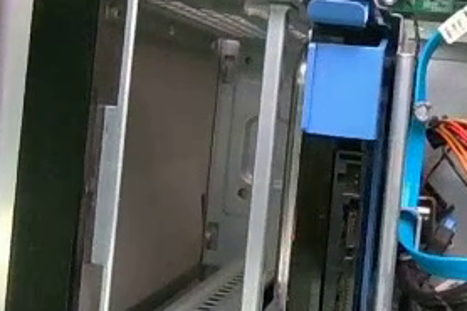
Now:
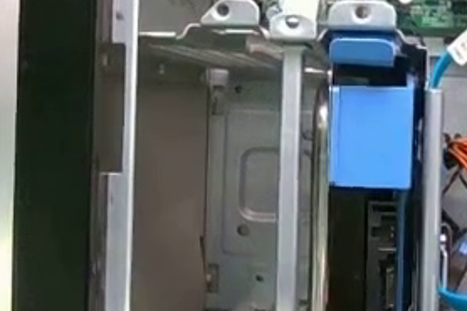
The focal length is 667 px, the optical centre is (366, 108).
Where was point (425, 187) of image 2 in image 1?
[391, 142]
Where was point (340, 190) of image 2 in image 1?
[310, 137]
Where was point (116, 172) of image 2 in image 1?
[112, 105]
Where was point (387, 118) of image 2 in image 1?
[357, 74]
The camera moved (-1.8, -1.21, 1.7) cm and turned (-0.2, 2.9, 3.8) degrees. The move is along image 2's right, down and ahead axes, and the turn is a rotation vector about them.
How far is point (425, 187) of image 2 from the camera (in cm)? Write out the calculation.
Same point in image 1: (391, 142)
Lens distortion: small
With the camera's turn undone = (391, 142) rotated by (0.2, -2.9, -3.8) degrees = (359, 139)
Shift in x = 359 − 425 = -66 px
Pixels from centre = 359 − 366 = -7 px
Depth = (focal length × move right − pixels from centre × move ahead) ÷ shift = (667 × (-1.8) − (-7) × 1.7) ÷ (-66) = (-1200.6 − (-11.9)) ÷ (-66) = -1188.7 ÷ (-66) = 18.0 cm
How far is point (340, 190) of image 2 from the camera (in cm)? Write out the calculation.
Same point in image 1: (310, 137)
Lens distortion: small
With the camera's turn undone = (310, 137) rotated by (0.2, -2.9, -3.8) degrees = (278, 140)
Shift in x = 278 − 340 = -62 px
Pixels from centre = 278 − 366 = -88 px
Depth = (focal length × move right − pixels from centre × move ahead) ÷ shift = (667 × (-1.8) − (-88) × 1.7) ÷ (-62) = (-1200.6 − (-149.6)) ÷ (-62) = -1051 ÷ (-62) = 17.0 cm
